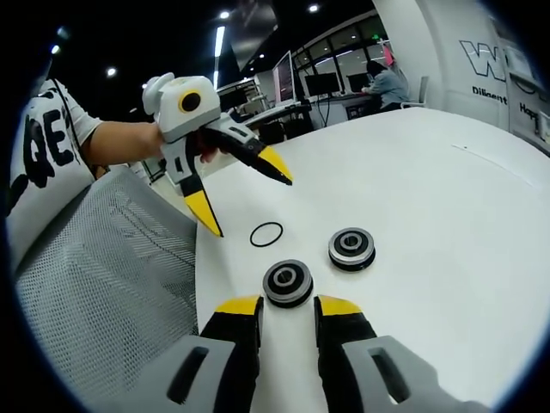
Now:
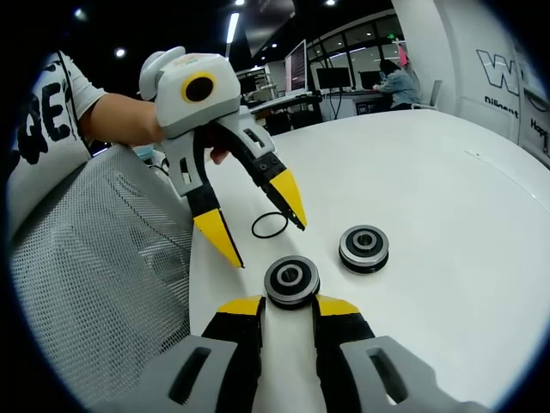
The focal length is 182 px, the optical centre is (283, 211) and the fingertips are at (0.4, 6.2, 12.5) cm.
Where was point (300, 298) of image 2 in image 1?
[295, 297]
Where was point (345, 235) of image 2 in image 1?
[333, 238]
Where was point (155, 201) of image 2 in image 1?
[158, 219]
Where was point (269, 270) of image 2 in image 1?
[267, 273]
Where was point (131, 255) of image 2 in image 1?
[140, 270]
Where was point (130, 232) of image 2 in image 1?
[137, 248]
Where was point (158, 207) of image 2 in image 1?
[161, 224]
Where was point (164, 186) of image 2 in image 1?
[166, 204]
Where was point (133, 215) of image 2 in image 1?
[139, 232]
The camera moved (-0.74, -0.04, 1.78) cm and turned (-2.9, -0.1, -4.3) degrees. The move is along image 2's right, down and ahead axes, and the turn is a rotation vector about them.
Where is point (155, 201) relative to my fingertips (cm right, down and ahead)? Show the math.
In image 1: (158, 219)
Lens distortion: too large to triangulate
Estimated depth ≈ 22.6 cm
Right of the camera ≈ -19.3 cm
Down from the camera ≈ -1.4 cm
From the fingertips = (right, down, depth) − fingertips = (-19.3, -1.4, 22.6) − (0.4, 6.2, 12.5) = (-19.7, -7.6, 10.1) cm
Between the fingers? no
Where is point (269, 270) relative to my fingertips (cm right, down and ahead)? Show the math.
In image 1: (267, 273)
Lens distortion: small
Without the rotation = (267, 273) rotated by (2.9, 0.1, 4.3) degrees = (263, 262)
Shift in y = 262 − 270 = -8 px, too small to triangulate
Estimated depth ≈ 13.8 cm
Right of the camera ≈ -1.1 cm
Down from the camera ≈ 4.7 cm
From the fingertips = (right, down, depth) − fingertips = (-1.1, 4.7, 13.8) − (0.4, 6.2, 12.5) = (-1.5, -1.5, 1.3) cm
Between the fingers? maybe
